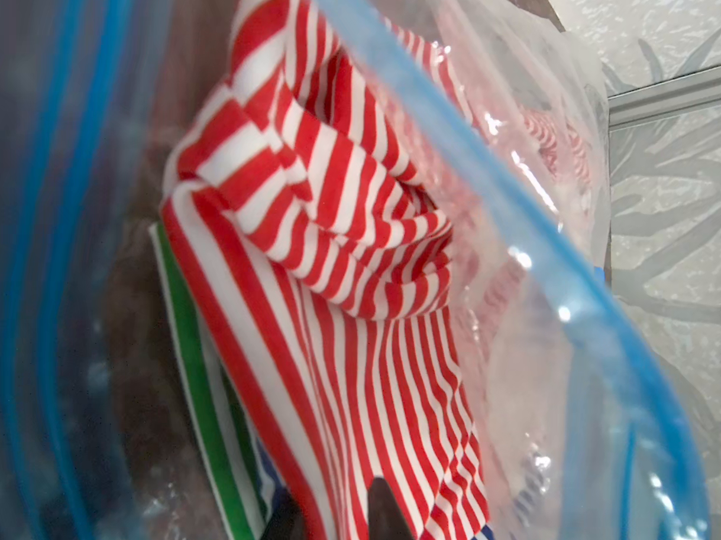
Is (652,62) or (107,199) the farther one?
(652,62)

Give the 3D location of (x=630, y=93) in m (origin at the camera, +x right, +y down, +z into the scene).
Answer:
(0.347, -0.215, 0.541)

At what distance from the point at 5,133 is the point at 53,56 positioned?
0.020 m

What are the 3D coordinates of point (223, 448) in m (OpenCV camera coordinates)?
(-0.039, 0.047, 0.108)

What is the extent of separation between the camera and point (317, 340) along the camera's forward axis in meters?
0.118

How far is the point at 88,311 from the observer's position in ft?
0.289

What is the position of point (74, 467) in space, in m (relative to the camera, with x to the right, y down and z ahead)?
(-0.064, 0.042, 0.085)

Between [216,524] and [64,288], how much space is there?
0.073 metres

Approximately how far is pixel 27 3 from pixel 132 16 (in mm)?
22

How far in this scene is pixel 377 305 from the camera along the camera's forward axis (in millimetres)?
129

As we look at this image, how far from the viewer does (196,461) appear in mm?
106

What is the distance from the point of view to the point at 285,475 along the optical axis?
9.8 cm

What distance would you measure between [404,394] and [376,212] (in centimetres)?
7.0

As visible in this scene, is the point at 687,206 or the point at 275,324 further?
the point at 687,206

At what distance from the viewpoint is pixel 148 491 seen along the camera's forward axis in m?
0.096

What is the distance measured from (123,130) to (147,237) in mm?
25

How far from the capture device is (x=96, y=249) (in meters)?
0.090

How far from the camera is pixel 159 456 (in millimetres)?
99

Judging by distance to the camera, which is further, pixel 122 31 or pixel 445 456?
pixel 445 456

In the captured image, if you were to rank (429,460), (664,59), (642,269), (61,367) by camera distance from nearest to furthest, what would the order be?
(61,367)
(429,460)
(664,59)
(642,269)

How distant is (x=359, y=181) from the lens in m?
0.116

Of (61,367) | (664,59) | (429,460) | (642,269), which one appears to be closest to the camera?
(61,367)

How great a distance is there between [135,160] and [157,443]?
0.068 meters
